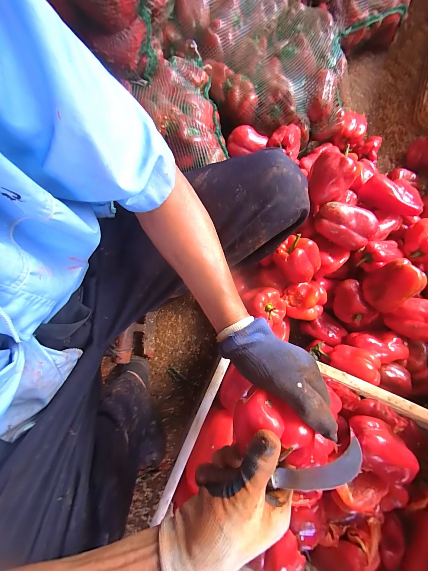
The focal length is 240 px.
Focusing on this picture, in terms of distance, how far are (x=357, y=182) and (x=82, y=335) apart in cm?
72.1

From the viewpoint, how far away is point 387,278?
509mm

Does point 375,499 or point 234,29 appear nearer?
point 375,499

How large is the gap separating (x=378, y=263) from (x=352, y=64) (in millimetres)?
940

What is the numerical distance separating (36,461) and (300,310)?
534 mm

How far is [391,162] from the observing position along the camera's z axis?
2.677ft

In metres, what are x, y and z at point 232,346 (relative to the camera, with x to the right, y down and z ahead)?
(0.021, 0.070, 0.273)

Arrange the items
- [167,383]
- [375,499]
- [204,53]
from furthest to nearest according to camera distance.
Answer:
[204,53], [167,383], [375,499]

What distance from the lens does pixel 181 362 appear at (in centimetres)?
65.4

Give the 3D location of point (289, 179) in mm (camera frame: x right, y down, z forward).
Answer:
(90, -127, 286)

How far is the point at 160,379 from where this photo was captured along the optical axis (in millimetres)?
648

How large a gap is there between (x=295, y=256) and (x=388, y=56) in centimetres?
122.4

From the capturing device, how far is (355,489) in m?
0.381

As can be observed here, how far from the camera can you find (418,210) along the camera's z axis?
0.560m

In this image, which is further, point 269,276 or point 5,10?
point 269,276

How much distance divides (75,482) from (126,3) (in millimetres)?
752

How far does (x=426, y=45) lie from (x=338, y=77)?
774mm

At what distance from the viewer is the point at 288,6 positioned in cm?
77.8

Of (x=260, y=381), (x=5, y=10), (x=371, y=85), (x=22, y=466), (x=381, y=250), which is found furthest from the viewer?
(x=371, y=85)

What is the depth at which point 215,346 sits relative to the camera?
649mm

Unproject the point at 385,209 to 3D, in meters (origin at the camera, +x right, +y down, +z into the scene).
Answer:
(0.432, -0.192, 0.600)

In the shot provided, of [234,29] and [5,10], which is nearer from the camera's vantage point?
[5,10]

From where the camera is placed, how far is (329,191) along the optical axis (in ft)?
1.695
